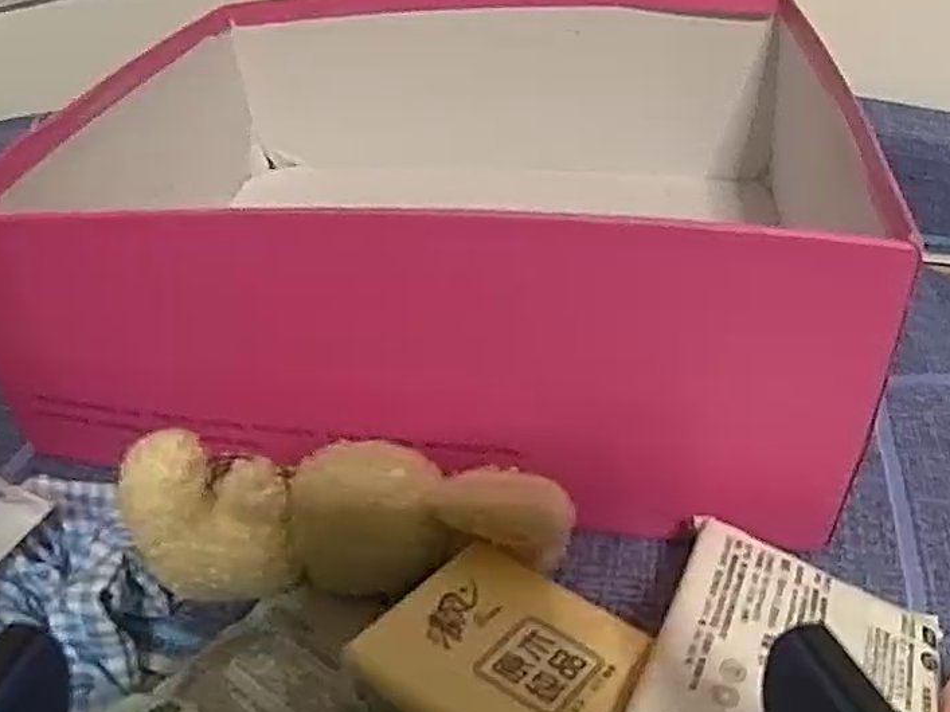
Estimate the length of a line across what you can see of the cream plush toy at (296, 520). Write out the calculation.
Actual size ≈ 11.9 cm
Opposite edges: (118, 510), (569, 537)
Apparent size = √((569 − 118)² + (537 − 510)²) = 452 px
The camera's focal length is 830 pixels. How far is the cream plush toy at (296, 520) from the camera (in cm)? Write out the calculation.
Distance = focal length × actual size / apparent size = 830 × 11.9 / 452 = 21.9 cm
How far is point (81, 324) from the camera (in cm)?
24.7
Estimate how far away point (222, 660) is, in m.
0.223
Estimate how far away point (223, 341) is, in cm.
23.5
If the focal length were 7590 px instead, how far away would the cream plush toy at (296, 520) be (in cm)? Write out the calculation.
Distance = focal length × actual size / apparent size = 7590 × 11.9 / 452 = 199.8 cm
